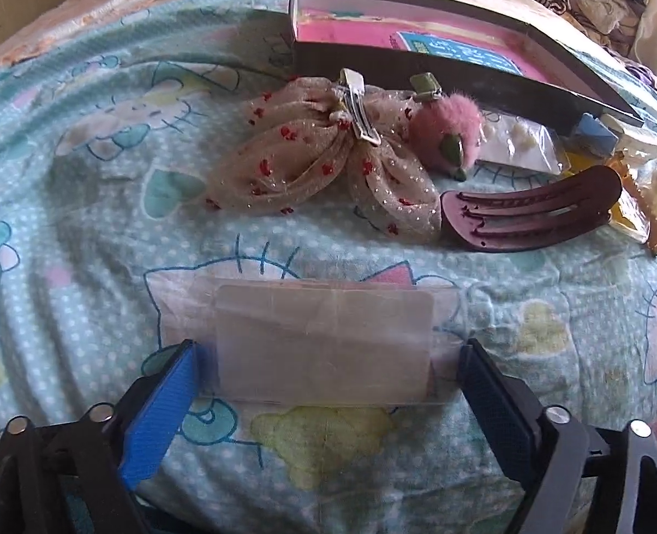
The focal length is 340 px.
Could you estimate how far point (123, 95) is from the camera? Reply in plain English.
Seen from the camera, point (123, 95) lies at a depth of 177 mm.
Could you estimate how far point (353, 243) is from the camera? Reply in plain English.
Seen from the camera, point (353, 243) lies at a depth of 128 mm.
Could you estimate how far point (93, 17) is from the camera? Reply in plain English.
Seen from the camera, point (93, 17) lies at a depth of 374 mm.
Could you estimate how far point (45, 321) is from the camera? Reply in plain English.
Seen from the camera, point (45, 321) lies at a depth of 104 mm.
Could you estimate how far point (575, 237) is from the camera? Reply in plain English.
Seen from the camera, point (575, 237) lies at a depth of 141 mm.
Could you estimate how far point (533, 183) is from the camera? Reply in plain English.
Seen from the camera, point (533, 183) lies at a depth of 159 mm.
